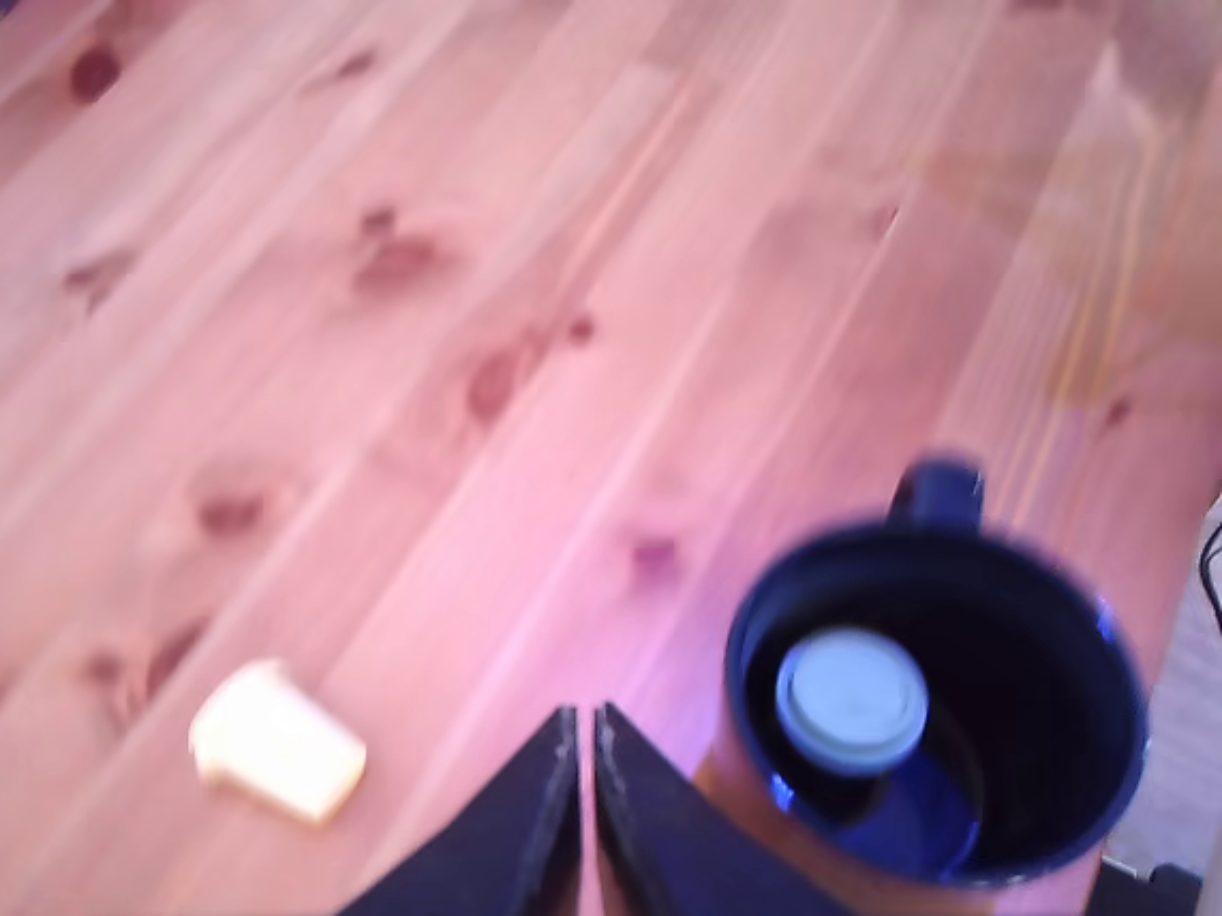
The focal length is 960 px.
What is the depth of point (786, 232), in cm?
38.5
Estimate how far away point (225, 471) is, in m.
0.358
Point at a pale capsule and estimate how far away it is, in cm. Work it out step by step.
Location: (850, 698)
Edges: (778, 678), (922, 726)
Size in the image = sqrt((922 - 778)^2 + (726 - 678)^2) = 152 px
Actual size: about 3.6 cm
Distance = focal length * actual size / size in the image = 960 * 3.6 / 152 = 22.7 cm
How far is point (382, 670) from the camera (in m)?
0.314
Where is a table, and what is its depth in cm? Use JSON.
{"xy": [497, 257], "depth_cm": 39.5}
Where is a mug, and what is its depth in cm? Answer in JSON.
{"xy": [1083, 640], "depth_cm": 20.7}
